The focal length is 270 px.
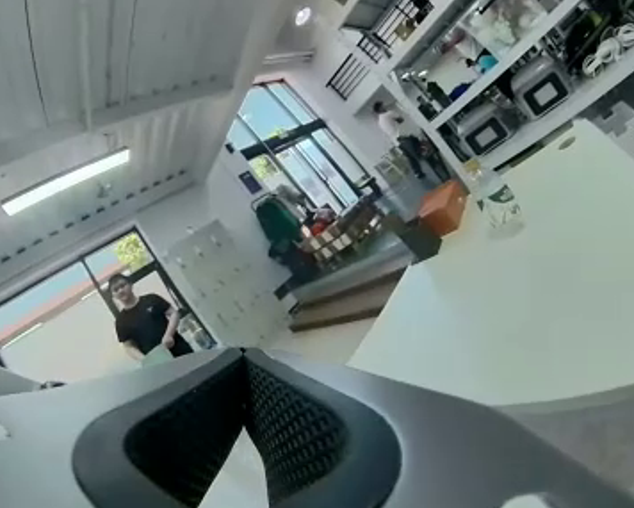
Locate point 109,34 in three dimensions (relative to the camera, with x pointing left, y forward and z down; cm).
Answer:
(131.1, 107.5, -146.2)

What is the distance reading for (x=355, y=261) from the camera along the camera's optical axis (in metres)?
3.316

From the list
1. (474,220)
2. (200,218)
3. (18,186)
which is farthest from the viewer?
(200,218)

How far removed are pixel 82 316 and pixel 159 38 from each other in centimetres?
346.9

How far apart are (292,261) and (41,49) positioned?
3.831 m

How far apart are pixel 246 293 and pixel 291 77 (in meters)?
6.586

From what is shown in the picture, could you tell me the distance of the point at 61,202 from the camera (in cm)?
207.3

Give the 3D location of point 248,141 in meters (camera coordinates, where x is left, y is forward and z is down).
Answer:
(1.417, 5.346, -2.424)

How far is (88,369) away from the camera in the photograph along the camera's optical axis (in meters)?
2.569

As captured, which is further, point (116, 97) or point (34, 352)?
point (34, 352)

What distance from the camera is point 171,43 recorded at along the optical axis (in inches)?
62.01

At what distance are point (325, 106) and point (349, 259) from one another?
5540mm

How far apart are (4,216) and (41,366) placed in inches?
79.30

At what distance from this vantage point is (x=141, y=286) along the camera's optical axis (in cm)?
330.9

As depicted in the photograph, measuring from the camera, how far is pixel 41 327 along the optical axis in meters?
2.327

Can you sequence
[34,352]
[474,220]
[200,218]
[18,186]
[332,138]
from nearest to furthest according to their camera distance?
[474,220] → [18,186] → [34,352] → [200,218] → [332,138]

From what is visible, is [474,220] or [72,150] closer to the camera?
[474,220]

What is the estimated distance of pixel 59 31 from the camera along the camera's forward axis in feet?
2.567

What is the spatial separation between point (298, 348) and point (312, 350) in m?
0.321

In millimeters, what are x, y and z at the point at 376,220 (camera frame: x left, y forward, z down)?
(-929, 4233, -508)

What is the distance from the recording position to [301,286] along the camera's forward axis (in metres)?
4.090

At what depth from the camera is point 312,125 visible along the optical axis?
22.376ft

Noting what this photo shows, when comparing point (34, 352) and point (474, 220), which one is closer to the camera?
point (474, 220)
